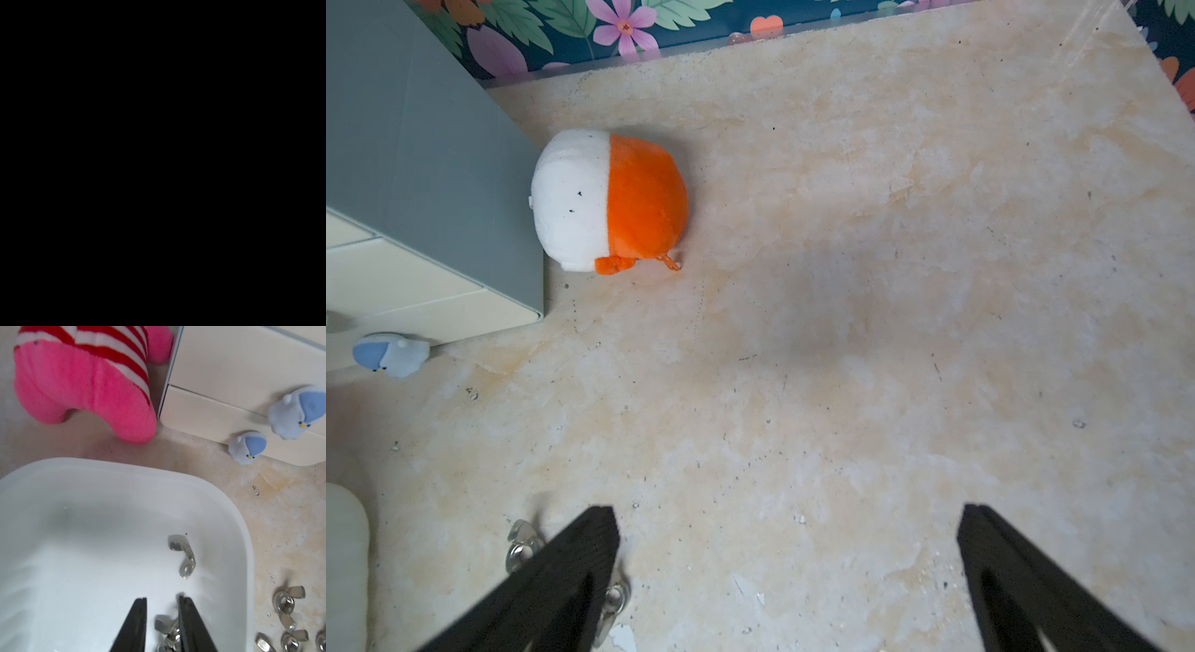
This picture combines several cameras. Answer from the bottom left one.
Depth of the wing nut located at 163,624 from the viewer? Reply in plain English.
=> I'd say 0.166m.
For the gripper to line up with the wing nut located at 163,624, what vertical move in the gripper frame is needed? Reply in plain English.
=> Shift 0.078m down to line up.
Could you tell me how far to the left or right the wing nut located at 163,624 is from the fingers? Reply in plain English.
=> It's 0.004m left.
